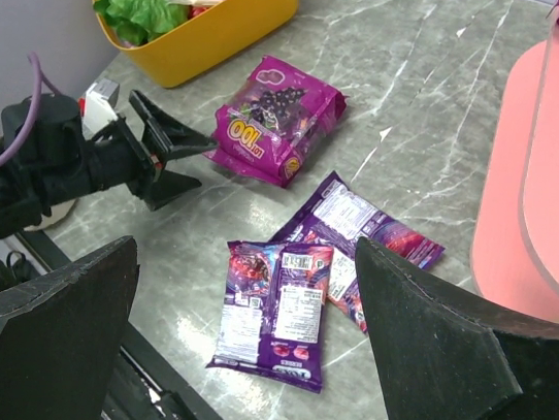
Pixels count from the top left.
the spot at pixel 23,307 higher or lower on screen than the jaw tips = lower
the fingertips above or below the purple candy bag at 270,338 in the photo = above
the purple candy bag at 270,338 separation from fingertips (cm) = 35
